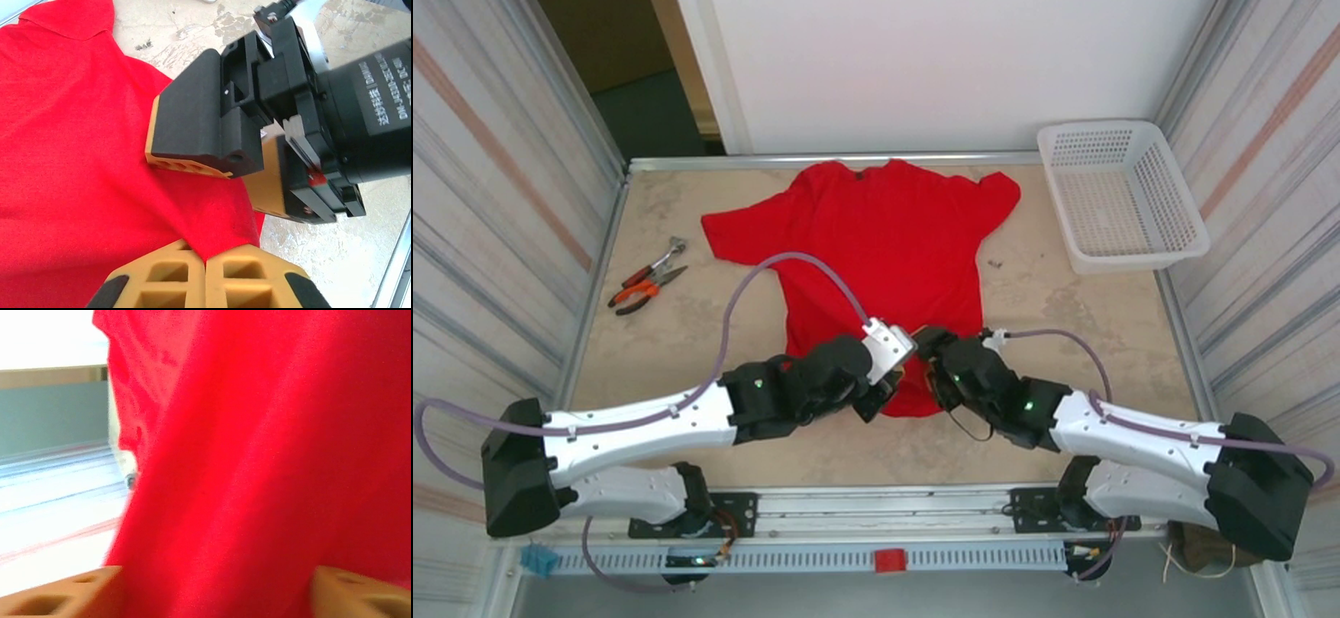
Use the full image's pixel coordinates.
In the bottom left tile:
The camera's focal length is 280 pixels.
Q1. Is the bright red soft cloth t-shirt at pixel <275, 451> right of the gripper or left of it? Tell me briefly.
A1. Right, judging by the image.

